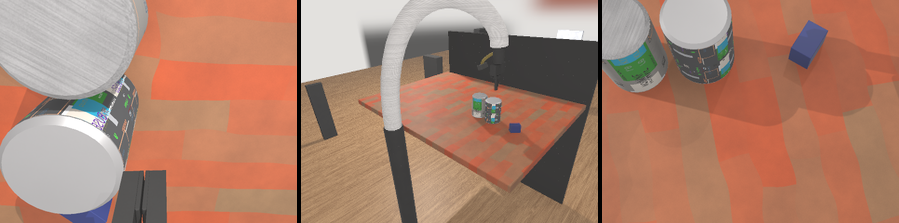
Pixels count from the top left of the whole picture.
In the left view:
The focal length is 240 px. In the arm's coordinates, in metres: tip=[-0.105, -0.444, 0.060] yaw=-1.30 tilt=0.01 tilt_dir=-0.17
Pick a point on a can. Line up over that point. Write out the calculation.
Can: at (71, 150)
Spot straight below the gripper: (154, 80)
Error right in the image ≈ -0.043 m
Error up in the image ≈ -0.003 m
Image right, in the arm's axes = (cos(yaw), sin(yaw)) = (cos(-1.30), sin(-1.30)) = (0.267, -0.964)
Image up, in the arm's axes = (-sin(yaw), cos(yaw)) = (0.964, 0.267)
Move = error right × image right + error up × image up = -0.043 × (0.267, -0.964) + (-0.003) × (0.964, 0.267) = (-0.014, 0.041) m
New position = tip + move = (-0.105, -0.444) + (-0.014, 0.041) = (-0.119, -0.403) m
Distance to move = √((-0.014)² + 0.041²) = 0.043 m
Lined up to begin with (within 0.02 m)? 0.043 ≥ 0.02, so no
